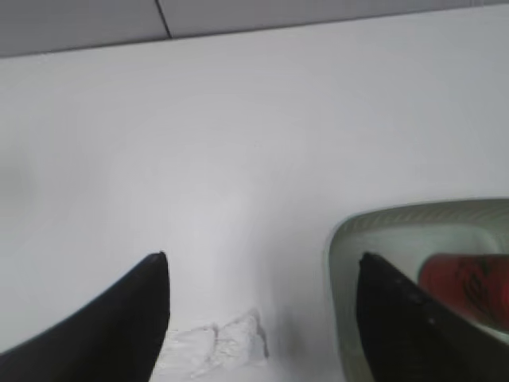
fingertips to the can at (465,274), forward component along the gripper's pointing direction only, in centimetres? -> 18 centimeters
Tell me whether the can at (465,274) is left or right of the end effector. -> right
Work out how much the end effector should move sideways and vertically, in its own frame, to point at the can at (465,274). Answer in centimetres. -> right by 17 centimeters and down by 12 centimeters
